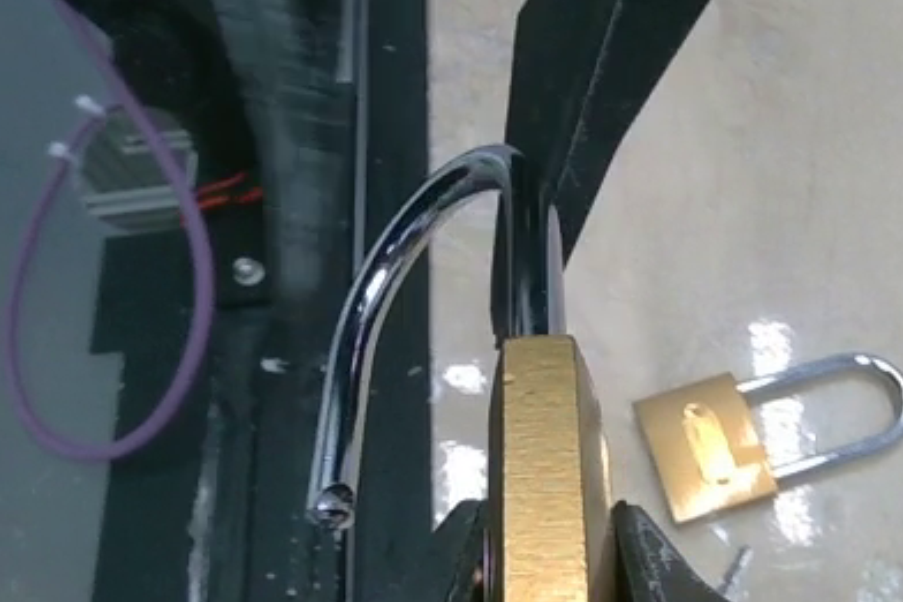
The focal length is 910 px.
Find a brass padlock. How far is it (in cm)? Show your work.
Pixel: (699, 427)
Edge pixels: (766, 377), (797, 476)
Apparent size = √((797 - 766)² + (476 - 377)²) = 104 px
True size ≈ 4.6 cm
Distance from the camera = focal length · true size / apparent size = 910 · 4.6 / 104 = 40.2 cm
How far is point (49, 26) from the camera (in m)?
0.522
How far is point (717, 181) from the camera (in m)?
0.440
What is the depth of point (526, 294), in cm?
12.6
